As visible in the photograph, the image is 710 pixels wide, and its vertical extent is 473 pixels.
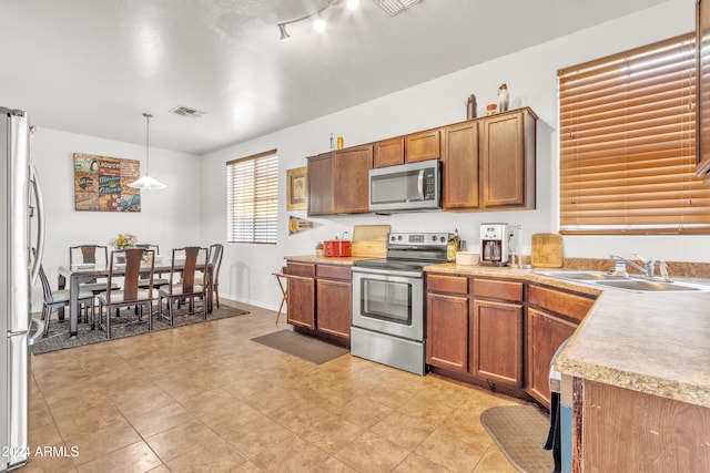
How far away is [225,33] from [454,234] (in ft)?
8.39

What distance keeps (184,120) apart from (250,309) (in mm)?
2854

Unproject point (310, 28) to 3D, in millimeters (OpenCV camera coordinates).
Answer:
(-337, -1566, 2627)

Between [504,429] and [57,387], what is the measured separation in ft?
10.6

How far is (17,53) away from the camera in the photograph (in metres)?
2.99

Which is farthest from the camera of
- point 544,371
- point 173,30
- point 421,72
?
point 421,72

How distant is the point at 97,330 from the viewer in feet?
13.7

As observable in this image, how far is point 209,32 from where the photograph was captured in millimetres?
2686

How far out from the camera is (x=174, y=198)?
6.53 meters

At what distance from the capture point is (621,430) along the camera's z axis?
71cm

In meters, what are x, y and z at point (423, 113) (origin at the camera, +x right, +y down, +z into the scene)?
(0.71, -1.28, 3.63)

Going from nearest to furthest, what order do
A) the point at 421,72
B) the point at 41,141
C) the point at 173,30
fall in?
the point at 173,30
the point at 421,72
the point at 41,141

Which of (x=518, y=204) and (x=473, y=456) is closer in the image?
(x=473, y=456)

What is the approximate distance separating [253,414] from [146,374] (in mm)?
1239

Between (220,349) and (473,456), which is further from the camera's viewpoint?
(220,349)

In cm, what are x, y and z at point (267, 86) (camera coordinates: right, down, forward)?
(-92, -158, 369)

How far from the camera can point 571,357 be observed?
76cm

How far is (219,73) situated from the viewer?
3.37 m

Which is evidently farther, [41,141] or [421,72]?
[41,141]

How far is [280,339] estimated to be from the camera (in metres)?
3.88

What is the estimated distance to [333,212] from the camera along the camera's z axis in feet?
13.2

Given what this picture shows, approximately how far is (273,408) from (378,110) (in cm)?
321

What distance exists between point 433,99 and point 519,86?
837 mm
